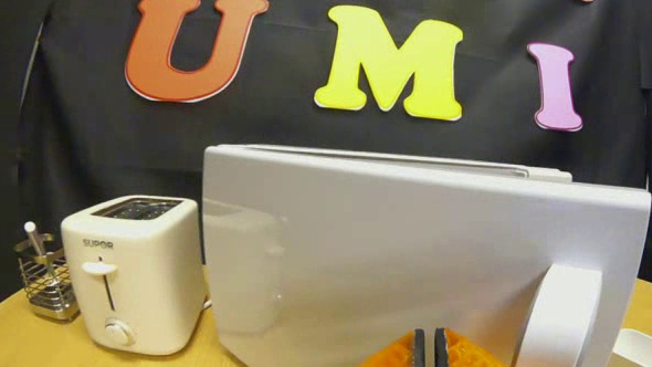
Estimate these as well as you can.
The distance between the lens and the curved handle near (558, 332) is 4 inches.
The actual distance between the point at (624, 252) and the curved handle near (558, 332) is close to 2 inches.
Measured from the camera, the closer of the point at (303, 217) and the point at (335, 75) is the point at (303, 217).
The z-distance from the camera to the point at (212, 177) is 11 inches.
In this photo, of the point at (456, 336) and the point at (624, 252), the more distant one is the point at (456, 336).
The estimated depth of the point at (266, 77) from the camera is 28 inches.
